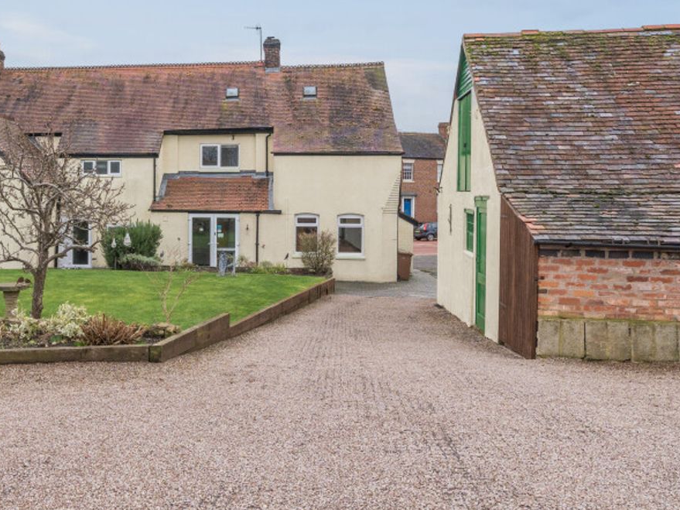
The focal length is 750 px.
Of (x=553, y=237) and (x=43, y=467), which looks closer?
(x=43, y=467)

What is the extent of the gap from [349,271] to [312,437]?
20.6 m

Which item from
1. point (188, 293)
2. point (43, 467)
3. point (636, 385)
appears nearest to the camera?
point (43, 467)

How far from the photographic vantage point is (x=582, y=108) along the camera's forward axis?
45.1 ft

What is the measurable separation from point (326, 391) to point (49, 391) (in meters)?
3.01

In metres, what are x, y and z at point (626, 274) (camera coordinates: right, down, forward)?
(3.72, 0.22, 11.12)

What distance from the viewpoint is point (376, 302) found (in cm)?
2023

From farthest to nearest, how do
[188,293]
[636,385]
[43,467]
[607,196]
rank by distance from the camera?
[188,293], [607,196], [636,385], [43,467]

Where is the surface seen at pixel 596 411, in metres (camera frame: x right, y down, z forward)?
(2.44, 1.52, 8.25)

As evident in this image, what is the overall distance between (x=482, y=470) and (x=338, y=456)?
1078 millimetres

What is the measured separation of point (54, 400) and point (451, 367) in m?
5.18

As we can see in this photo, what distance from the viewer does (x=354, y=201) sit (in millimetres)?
26922

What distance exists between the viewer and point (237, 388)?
27.6 feet

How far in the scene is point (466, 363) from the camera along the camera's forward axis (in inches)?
422

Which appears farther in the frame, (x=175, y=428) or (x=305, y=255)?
(x=305, y=255)

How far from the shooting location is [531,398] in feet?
28.3

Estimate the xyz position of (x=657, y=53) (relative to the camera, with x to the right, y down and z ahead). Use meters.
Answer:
(5.63, -3.73, 14.85)

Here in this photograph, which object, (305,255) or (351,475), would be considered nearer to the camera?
(351,475)

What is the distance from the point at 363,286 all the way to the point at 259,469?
1999cm

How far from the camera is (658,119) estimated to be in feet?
44.2

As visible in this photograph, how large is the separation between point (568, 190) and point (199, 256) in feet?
53.6

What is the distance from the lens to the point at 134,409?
23.9ft

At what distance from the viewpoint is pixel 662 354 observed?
11.2 metres
